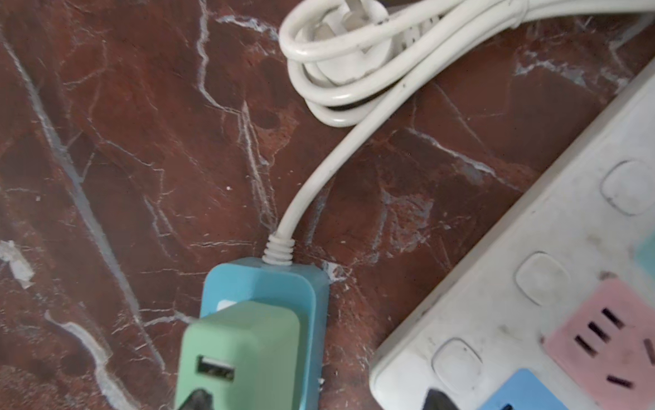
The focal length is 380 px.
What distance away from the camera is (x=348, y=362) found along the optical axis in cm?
17.7

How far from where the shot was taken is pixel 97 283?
20.2 cm

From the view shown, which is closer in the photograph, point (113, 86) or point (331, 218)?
point (331, 218)

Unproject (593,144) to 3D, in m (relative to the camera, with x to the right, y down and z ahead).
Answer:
(0.095, -0.021, 0.140)

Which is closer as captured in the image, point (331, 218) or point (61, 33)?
point (331, 218)

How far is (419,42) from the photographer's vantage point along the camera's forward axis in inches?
5.99

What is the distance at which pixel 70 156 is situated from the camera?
0.689 feet

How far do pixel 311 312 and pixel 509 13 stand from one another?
0.136 meters

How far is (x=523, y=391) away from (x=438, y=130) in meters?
0.103

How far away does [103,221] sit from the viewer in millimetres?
204

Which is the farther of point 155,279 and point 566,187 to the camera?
point 155,279

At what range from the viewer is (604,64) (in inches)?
6.59

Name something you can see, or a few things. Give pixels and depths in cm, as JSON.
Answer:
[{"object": "blue power strip", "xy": [306, 307], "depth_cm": 15.0}, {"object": "pale green plug", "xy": [238, 377], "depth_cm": 10.6}]

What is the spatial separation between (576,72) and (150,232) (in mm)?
217

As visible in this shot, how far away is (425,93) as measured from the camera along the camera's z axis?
0.179 m

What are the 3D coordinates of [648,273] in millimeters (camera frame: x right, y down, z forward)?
(109, 21, 134)

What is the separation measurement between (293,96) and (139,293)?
12.6 centimetres

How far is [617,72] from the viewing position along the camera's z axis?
0.166m
